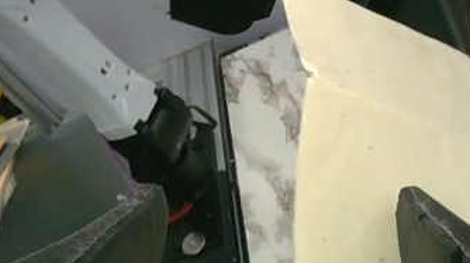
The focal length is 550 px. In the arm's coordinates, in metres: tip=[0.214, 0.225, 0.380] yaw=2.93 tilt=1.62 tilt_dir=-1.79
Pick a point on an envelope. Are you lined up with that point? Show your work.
Envelope: at (401, 111)
Going straight down, the gripper lands: below the picture
Error right in the picture ≈ 0.034 m
Error up in the picture ≈ 0.031 m
Picture right, in the arm's axes = (cos(yaw), sin(yaw)) = (cos(2.93), sin(2.93)) = (-0.978, 0.210)
Picture up, in the arm's axes = (-sin(yaw), cos(yaw)) = (-0.210, -0.978)
Move = error right × picture right + error up × picture up = 0.034 × (-0.978, 0.210) + 0.031 × (-0.210, -0.978) = (-0.040, -0.023) m
Target = tip + move = (0.214, 0.225) + (-0.040, -0.023) = (0.174, 0.202) m
Distance to move = √((-0.040)² + (-0.023)²) = 0.046 m
Lined up (within 0.02 m)? 0.046 ≥ 0.02, so no
